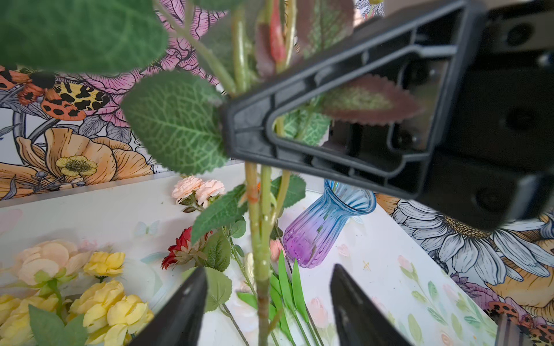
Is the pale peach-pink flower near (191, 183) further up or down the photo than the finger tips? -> up
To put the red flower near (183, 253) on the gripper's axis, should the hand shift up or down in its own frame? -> down
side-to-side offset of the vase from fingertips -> right 0.083 m
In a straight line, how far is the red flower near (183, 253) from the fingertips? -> 0.303 m
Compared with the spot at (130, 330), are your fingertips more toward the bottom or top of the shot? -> top
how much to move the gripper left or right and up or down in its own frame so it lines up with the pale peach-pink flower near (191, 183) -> left 0.182 m, down 0.143 m
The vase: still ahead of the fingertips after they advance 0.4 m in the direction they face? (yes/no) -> no
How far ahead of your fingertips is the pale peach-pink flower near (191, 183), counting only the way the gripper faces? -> 0.320 m
